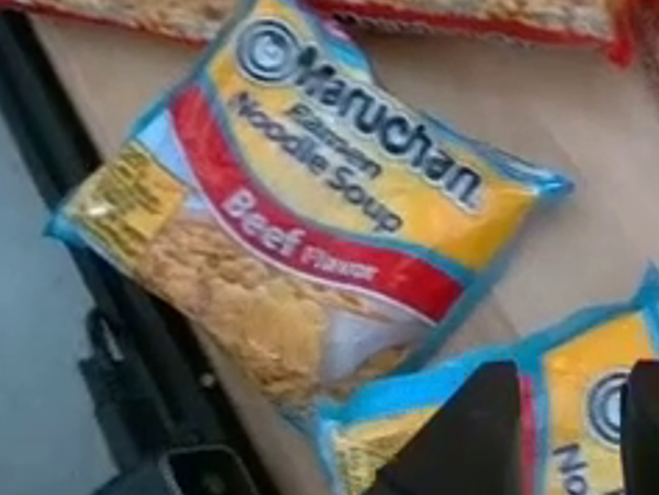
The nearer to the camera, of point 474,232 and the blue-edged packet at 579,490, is the blue-edged packet at 579,490.
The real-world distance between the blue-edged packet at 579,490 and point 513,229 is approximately 0.09 metres.
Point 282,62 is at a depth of 0.31 metres.
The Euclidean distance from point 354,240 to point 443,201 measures 0.03 metres.
